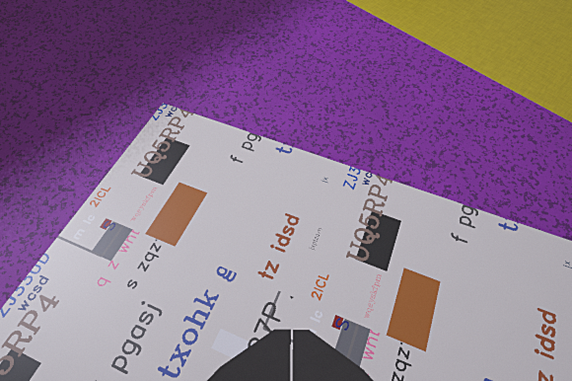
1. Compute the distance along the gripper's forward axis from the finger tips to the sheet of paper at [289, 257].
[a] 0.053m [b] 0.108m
[b]
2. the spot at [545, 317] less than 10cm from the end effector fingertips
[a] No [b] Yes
[a]
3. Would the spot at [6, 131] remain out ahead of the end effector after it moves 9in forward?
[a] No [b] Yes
[a]
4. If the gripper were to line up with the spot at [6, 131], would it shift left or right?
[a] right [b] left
[b]
